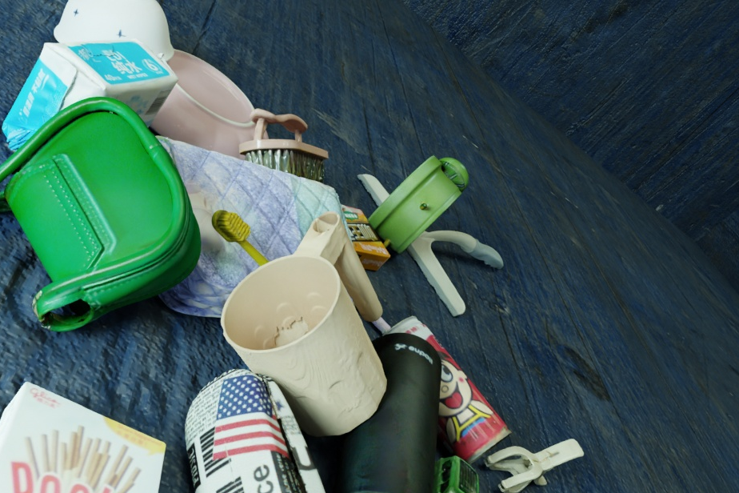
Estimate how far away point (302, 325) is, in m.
0.47
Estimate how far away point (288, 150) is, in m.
0.71
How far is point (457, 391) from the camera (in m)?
0.63
